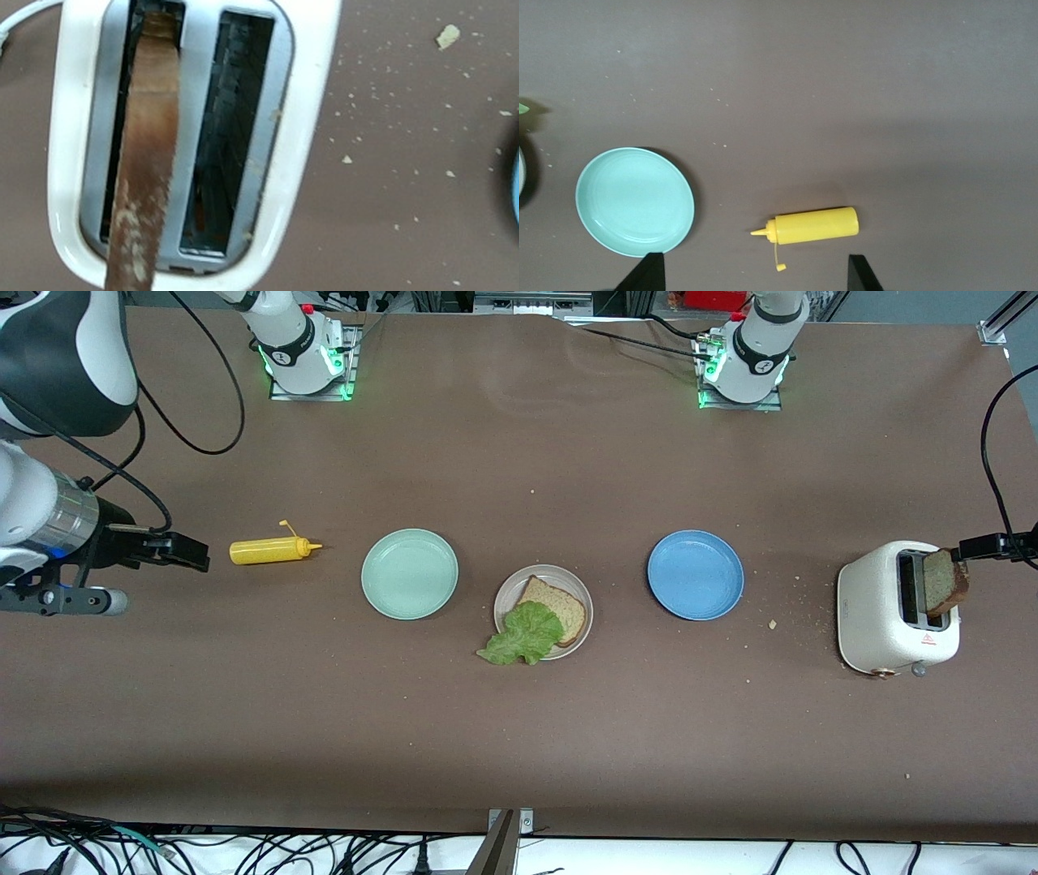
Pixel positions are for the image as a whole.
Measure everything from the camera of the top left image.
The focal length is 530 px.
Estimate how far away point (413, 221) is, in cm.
45.6
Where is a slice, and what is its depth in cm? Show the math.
Pixel: (144, 165)
Opposite edges: (119, 162), (172, 170)
Span in the image = √((172 - 119)² + (170 - 162)²) = 54 px
True span ≈ 1.8 cm
Distance = focal length · true span / span in the image = 530 · 1.8 / 54 = 17.7 cm
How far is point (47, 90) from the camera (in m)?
0.413
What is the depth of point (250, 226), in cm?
27.2
